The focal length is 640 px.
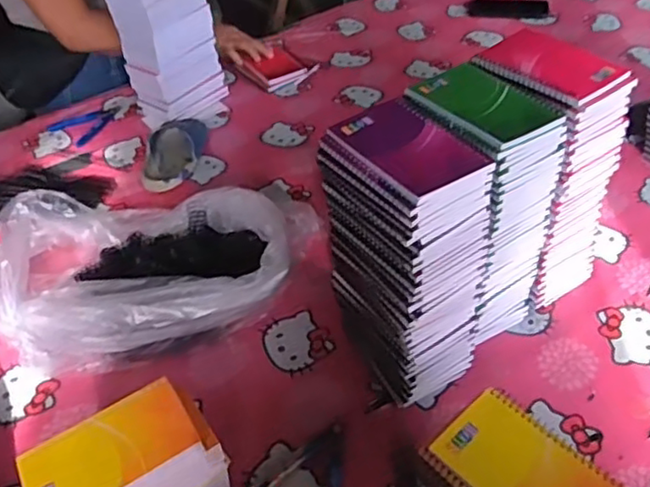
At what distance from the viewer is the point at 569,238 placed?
704 mm

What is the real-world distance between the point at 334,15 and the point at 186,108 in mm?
490

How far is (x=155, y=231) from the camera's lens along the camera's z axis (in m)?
0.885

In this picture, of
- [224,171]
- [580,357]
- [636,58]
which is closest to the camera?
[580,357]

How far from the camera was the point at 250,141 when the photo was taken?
3.590 feet

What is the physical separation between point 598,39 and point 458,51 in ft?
0.998

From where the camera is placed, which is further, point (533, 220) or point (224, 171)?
point (224, 171)

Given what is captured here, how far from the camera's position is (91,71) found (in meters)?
1.291

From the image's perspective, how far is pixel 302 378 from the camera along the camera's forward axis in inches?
28.48

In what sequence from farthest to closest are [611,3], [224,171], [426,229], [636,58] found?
[611,3] > [636,58] > [224,171] > [426,229]

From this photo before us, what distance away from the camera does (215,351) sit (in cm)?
75.9

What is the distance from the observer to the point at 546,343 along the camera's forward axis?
0.721 m

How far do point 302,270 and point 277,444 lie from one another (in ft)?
0.776

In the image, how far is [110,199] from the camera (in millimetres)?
1003

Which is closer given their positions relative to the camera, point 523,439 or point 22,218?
point 523,439

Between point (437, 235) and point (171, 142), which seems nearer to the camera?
point (437, 235)

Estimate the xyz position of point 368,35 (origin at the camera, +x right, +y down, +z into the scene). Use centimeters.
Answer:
(9.5, -45.1, 135.8)

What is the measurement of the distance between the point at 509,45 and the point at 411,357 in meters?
0.336

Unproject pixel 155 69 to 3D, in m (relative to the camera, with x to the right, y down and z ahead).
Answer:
(-0.279, -0.289, 1.073)

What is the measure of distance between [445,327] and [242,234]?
1.190 ft

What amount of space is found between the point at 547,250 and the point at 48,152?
2.775 ft

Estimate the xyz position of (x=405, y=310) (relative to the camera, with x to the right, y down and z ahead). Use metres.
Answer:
(0.073, 0.060, 0.574)

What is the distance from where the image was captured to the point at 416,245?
516mm
